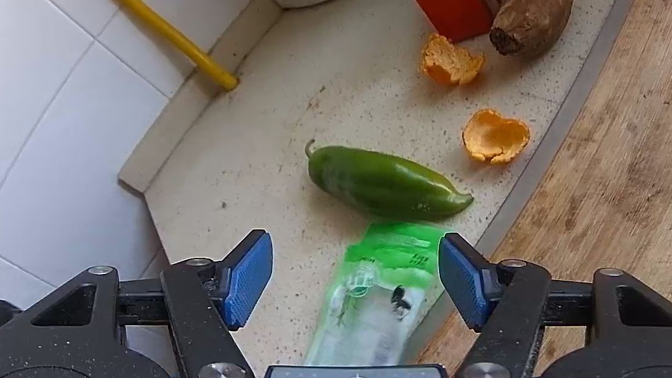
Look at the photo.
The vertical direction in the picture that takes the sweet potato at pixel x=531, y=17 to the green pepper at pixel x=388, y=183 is down.
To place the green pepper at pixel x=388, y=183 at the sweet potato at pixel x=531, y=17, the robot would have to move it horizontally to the right in the image.
